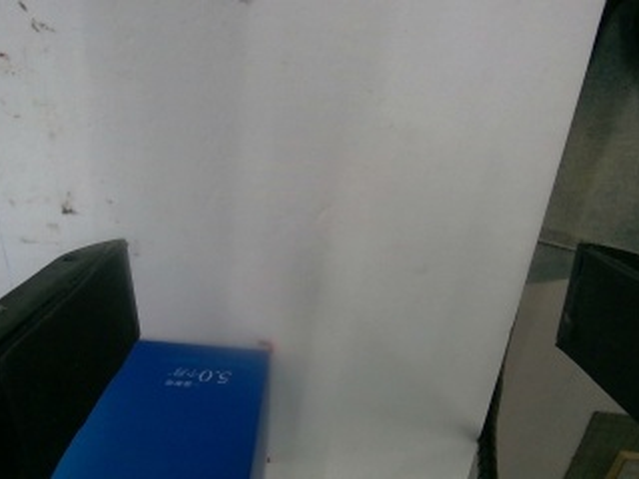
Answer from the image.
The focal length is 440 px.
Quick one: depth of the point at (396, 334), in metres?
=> 0.261 m
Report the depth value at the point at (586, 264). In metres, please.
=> 0.084 m
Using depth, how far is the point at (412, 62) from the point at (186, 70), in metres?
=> 0.108 m
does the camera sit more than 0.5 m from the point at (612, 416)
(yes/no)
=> Yes
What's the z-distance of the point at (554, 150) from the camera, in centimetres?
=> 22.3 cm
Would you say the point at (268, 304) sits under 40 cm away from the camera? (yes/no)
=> Yes
